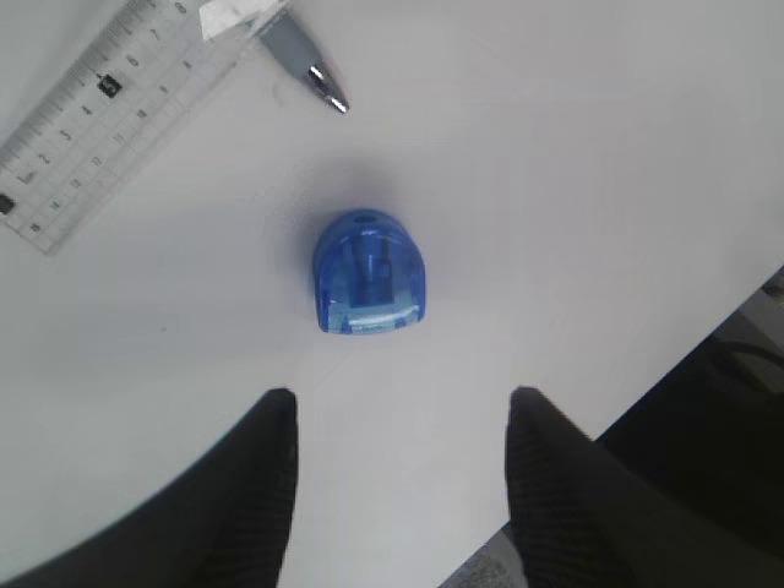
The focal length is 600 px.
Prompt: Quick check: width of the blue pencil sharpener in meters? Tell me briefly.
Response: The estimated width of the blue pencil sharpener is 0.03 meters.

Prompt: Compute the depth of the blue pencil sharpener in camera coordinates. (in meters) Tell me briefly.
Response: From the viewpoint of this photo, the blue pencil sharpener is 0.19 meters away.

